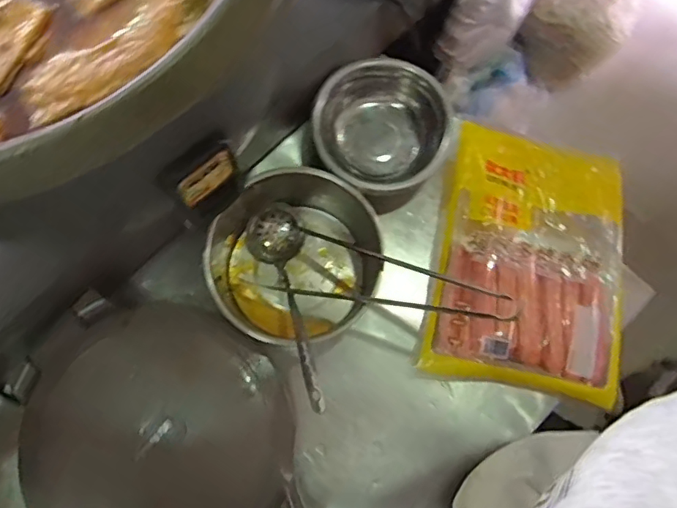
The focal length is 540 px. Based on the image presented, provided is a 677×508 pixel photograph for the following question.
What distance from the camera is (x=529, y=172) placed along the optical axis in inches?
26.45

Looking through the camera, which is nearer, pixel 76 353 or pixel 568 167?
pixel 76 353

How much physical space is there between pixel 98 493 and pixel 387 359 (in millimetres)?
344

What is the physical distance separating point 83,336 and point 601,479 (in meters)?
0.495

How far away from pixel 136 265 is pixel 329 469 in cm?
32.7

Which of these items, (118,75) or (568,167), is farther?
(568,167)

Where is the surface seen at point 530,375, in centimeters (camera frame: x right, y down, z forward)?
(21.6, 13.7, 63.2)

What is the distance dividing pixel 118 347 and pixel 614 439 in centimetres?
45.9

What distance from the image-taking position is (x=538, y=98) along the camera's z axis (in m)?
1.495

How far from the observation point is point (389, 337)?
660mm

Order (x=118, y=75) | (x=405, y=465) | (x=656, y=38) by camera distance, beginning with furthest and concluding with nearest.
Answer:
(x=656, y=38) → (x=405, y=465) → (x=118, y=75)

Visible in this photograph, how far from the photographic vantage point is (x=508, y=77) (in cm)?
144.2

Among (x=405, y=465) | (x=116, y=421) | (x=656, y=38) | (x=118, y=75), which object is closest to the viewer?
(x=118, y=75)

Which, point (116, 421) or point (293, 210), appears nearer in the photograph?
point (116, 421)

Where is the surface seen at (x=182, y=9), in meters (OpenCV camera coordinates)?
(-0.105, -0.164, 0.358)

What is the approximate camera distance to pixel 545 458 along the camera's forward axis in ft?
1.788

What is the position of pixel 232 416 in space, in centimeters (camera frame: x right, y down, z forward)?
(-11.2, 17.1, 56.4)

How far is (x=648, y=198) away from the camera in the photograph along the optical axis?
155.8 centimetres

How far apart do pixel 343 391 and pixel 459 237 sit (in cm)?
23.1

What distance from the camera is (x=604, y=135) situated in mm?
1542

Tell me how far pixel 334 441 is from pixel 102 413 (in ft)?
0.854

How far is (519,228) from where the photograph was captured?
0.656 meters

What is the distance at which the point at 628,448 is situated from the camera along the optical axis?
284 mm
